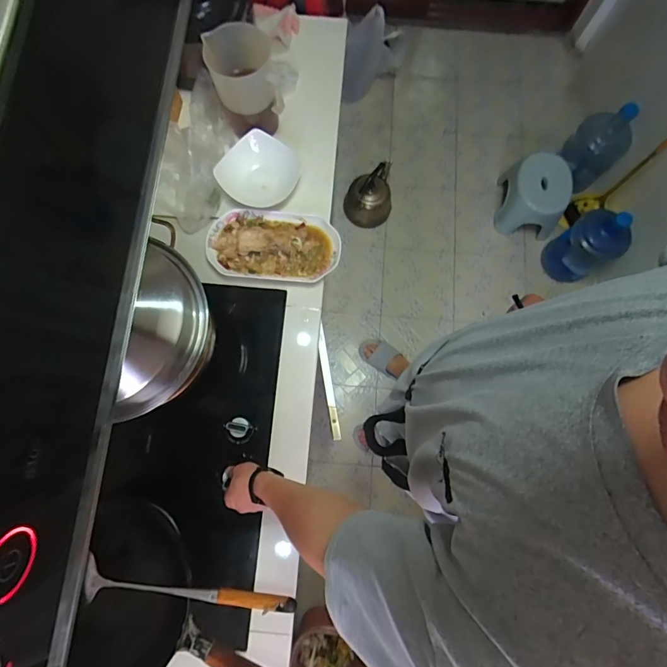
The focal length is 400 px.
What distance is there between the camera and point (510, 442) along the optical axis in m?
0.284

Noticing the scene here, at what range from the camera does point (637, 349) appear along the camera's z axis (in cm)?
25.8

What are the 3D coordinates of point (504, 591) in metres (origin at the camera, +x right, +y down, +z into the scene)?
(0.099, 0.149, 0.231)

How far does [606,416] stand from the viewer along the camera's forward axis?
238 mm

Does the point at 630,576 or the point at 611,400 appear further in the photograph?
the point at 611,400

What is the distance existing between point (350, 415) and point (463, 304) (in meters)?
0.657

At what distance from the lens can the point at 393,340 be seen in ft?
5.506

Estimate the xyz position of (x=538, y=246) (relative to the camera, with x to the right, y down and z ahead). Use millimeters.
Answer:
(959, -409, 1876)

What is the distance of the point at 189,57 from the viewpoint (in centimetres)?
92.8

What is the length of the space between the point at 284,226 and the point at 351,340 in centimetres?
81.8

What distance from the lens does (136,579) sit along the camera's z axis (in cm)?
71.2

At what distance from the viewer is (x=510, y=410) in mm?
304

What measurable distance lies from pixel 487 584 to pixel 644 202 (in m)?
1.899

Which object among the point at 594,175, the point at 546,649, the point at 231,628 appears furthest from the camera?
the point at 594,175

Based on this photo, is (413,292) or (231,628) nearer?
(231,628)

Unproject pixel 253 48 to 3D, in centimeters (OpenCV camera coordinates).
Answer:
(-17.2, -61.0, 85.8)

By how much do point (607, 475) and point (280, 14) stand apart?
126.0 centimetres

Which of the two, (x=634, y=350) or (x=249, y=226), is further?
(x=249, y=226)

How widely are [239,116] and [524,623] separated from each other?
103.8 cm

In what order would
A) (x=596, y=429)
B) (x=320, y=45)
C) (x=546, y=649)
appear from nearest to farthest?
1. (x=546, y=649)
2. (x=596, y=429)
3. (x=320, y=45)

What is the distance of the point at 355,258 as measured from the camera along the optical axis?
5.710 feet

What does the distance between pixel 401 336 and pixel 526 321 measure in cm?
128.1

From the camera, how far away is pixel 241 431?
83.1 centimetres
